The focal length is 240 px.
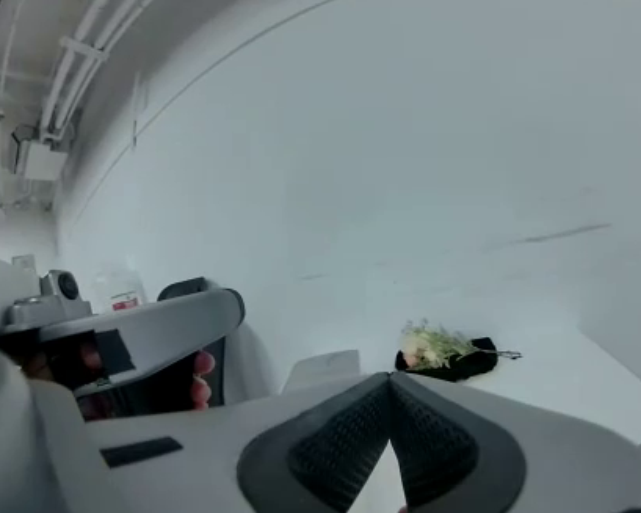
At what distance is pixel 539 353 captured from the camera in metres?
0.414

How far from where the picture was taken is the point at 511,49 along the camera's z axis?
430 millimetres

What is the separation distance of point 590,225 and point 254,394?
146.5 centimetres

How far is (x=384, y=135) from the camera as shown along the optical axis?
66.2 centimetres

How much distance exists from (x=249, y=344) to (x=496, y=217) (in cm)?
105.1

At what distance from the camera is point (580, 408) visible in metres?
0.215

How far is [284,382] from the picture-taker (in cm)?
94.9

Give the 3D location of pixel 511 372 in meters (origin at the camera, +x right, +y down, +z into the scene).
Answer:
(0.443, 0.292, 0.410)

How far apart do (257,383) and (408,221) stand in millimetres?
952

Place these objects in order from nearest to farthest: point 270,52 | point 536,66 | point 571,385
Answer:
point 571,385 < point 536,66 < point 270,52

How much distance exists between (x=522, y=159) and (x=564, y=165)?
135mm

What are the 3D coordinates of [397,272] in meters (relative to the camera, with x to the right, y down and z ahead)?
(0.228, 0.048, 0.681)

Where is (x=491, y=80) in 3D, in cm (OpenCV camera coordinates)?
(47.6, -54.5, 48.3)

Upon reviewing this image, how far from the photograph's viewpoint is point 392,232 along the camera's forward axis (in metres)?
0.678

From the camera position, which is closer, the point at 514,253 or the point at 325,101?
the point at 514,253

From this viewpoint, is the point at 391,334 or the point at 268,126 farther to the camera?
the point at 268,126

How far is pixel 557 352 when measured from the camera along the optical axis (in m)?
0.383

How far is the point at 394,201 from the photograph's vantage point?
2.188 ft

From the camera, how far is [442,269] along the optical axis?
0.614m

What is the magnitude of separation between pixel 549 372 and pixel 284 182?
3.215 feet

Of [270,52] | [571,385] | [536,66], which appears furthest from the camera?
[270,52]

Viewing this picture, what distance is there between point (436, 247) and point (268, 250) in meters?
0.598

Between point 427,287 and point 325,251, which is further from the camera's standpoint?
point 325,251
